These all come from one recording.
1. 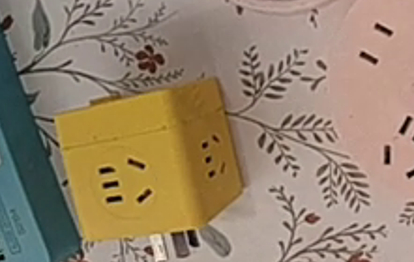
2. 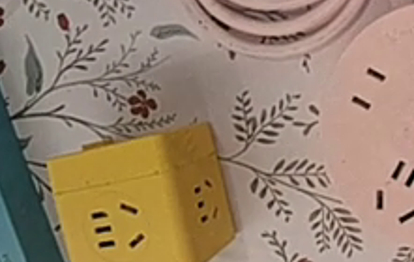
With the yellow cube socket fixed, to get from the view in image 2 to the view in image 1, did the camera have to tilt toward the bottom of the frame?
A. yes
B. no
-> A
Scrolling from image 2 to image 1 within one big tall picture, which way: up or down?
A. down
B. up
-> A
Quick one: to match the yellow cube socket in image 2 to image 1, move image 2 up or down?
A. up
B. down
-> A
